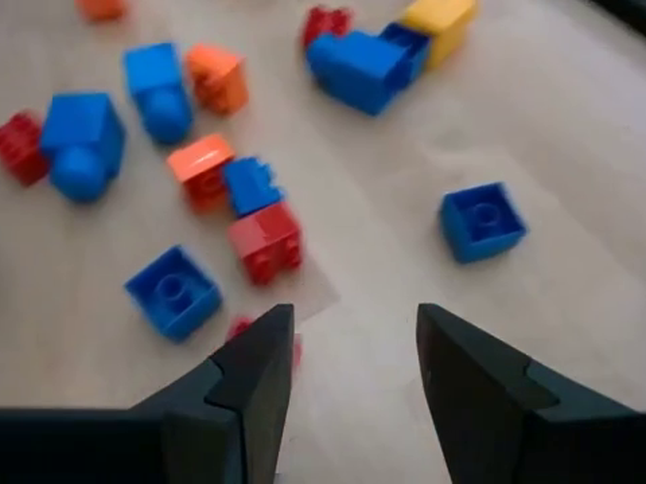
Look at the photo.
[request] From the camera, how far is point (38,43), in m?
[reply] 0.316 m.
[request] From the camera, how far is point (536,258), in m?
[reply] 0.235 m.
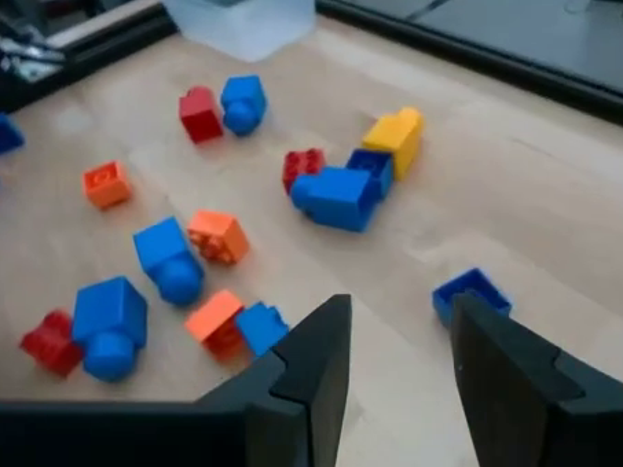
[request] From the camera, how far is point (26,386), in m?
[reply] 0.303 m.
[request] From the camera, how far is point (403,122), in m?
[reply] 0.348 m.
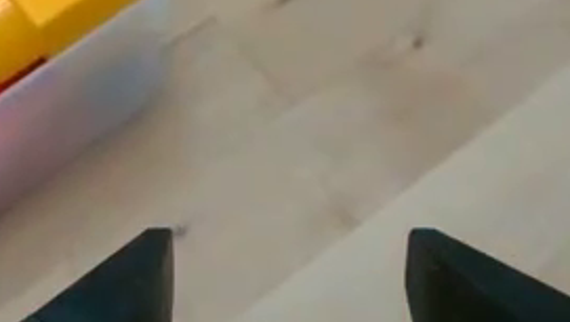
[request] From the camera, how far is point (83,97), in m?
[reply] 0.196 m.
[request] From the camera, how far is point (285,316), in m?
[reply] 0.216 m.
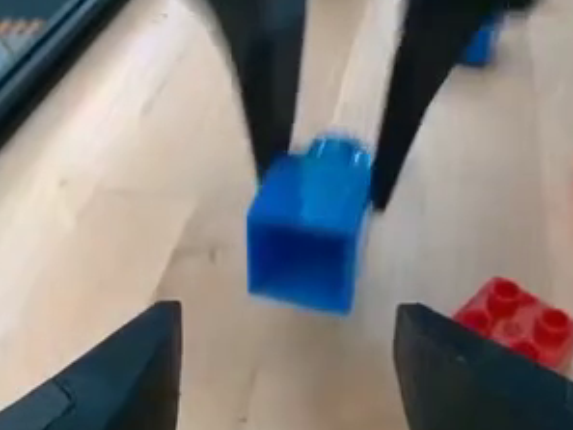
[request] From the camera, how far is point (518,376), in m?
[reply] 0.078 m.
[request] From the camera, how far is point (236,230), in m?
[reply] 0.256 m.
